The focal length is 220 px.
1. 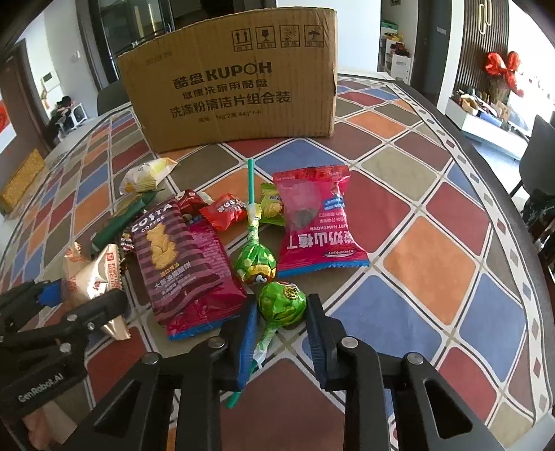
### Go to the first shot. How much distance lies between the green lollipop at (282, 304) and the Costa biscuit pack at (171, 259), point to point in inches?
2.8

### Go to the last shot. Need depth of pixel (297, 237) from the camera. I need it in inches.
5.2

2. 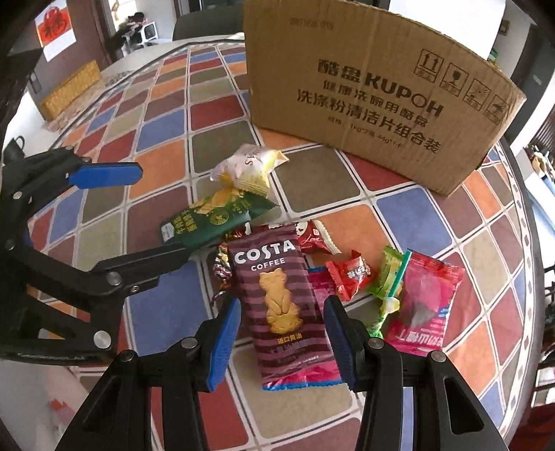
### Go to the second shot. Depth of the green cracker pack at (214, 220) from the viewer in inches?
5.8

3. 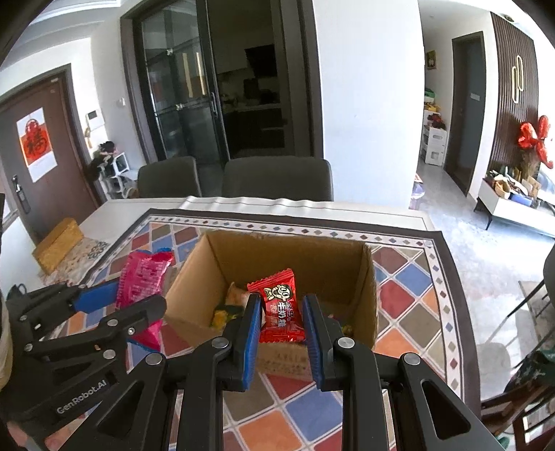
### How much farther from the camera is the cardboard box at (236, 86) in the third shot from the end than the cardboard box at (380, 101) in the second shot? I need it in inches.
1.8

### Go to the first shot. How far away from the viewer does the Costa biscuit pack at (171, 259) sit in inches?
4.8

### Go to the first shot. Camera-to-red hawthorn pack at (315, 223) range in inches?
5.2

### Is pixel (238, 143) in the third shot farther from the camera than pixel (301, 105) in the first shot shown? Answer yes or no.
Yes

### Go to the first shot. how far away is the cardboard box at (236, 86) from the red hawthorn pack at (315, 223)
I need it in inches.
6.4

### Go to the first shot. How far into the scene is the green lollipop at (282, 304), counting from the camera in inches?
4.1

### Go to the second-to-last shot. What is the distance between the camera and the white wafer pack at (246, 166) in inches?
6.3

